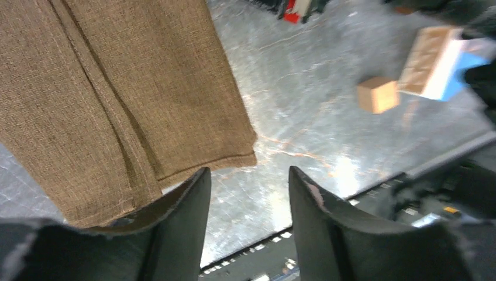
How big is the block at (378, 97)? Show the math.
Physical size ≈ 3.4 cm
Endpoints: (374, 77), (381, 112)
Size in the image = √((381 − 374)² + (112 − 77)²) = 36 px
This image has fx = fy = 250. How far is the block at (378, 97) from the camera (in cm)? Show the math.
Distance = focal length × physical size / size in the image = 250 × 3.4 / 36 = 23.6 cm
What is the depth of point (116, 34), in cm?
17.2
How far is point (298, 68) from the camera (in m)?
0.222
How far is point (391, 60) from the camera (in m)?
0.247
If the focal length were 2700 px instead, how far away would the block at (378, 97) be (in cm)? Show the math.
Distance = focal length × physical size / size in the image = 2700 × 3.4 / 36 = 255.0 cm
